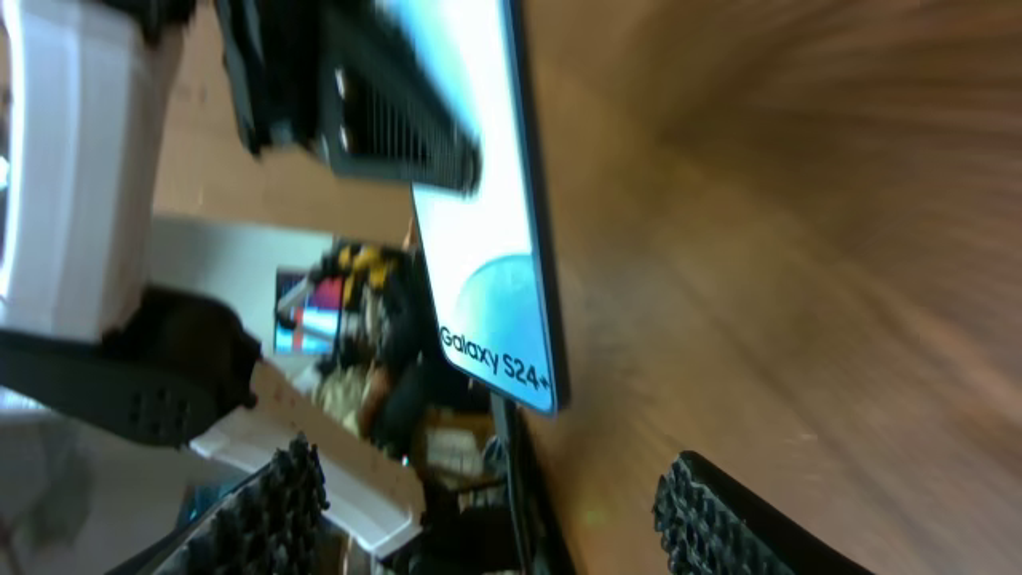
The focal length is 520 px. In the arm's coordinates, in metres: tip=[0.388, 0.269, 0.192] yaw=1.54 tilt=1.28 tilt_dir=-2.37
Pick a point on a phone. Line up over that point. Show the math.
Phone: at (484, 230)
Going straight down, the gripper lands: right of the image
Offset right in the image ≈ -0.055 m
Offset up in the image ≈ 0.073 m
Image right, in the arm's axes = (cos(yaw), sin(yaw)) = (cos(1.54), sin(1.54)) = (0.031, 1.000)
Image up, in the arm's axes = (-sin(yaw), cos(yaw)) = (-1.000, 0.031)
Move = offset right * image right + offset up * image up = -0.055 * (0.031, 1.000) + 0.073 * (-1.000, 0.031) = (-0.075, -0.053) m
Goal = tip + move = (0.388, 0.269) + (-0.075, -0.053) = (0.313, 0.216) m
Length of the move = sqrt((-0.075)^2 + (-0.053)^2) = 0.092 m
Lined up before the move (within 0.02 m)? 0.092 >= 0.02, so no
